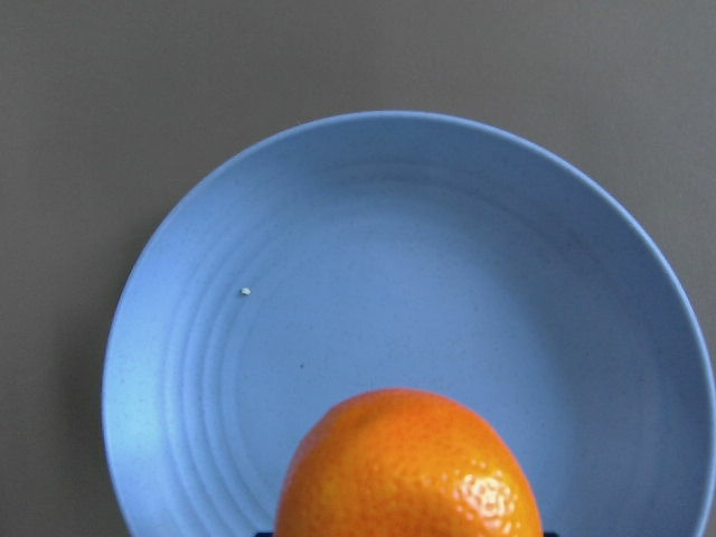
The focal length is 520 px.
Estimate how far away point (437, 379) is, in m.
0.212
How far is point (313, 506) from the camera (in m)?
0.117
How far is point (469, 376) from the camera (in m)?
0.210
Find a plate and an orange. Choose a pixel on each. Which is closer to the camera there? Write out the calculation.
Plate: at (392, 256), depth ≈ 21.7 cm
Orange: at (408, 471), depth ≈ 11.5 cm
Depths: 11.5 < 21.7
Answer: orange
